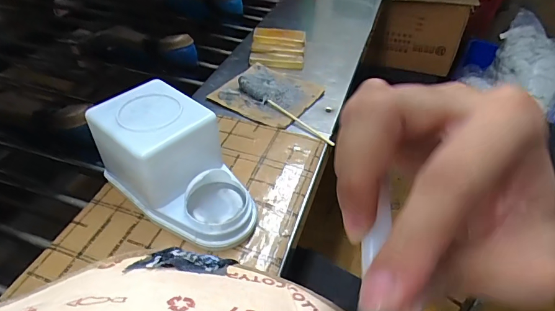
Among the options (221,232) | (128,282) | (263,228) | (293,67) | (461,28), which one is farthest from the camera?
(461,28)

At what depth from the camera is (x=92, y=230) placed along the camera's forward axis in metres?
0.398

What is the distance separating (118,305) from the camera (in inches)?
5.34

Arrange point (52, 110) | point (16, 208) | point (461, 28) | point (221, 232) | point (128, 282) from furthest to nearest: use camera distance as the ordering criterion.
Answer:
1. point (461, 28)
2. point (16, 208)
3. point (52, 110)
4. point (221, 232)
5. point (128, 282)

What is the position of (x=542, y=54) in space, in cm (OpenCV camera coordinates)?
(109.7, -42.0, 152.7)

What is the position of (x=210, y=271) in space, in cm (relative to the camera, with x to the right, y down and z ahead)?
(-3.1, 5.3, 16.8)

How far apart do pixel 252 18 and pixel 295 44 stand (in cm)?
31.7

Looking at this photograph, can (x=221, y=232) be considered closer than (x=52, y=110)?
Yes

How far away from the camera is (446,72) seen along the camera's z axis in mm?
1502

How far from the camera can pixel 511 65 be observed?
62.59 inches

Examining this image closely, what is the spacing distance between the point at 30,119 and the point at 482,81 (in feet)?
5.471

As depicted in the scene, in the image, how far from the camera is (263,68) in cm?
66.5

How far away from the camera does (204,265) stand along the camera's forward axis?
0.172 m

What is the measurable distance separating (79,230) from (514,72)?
5.762ft

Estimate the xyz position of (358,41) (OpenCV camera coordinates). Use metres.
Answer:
(0.177, -0.251, 0.807)

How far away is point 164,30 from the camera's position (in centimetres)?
92.4

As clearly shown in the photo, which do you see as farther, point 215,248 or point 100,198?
point 100,198

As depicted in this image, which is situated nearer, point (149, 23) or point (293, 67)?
point (293, 67)

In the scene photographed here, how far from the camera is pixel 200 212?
392 millimetres

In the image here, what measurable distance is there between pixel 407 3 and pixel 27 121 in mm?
1199

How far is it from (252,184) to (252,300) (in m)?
0.302

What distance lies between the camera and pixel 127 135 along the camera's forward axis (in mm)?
355

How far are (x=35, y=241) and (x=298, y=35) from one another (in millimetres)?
528
